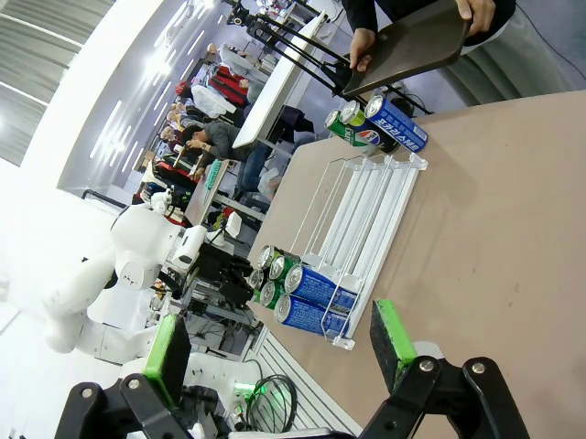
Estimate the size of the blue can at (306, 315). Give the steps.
Actual size: about 13.0 cm
Edges: (275, 305), (343, 328)
Size in pixels = sqrt((343 - 275)^2 + (328 - 305)^2) = 72 px
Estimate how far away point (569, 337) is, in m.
0.26
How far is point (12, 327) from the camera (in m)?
2.82
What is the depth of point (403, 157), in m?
0.66
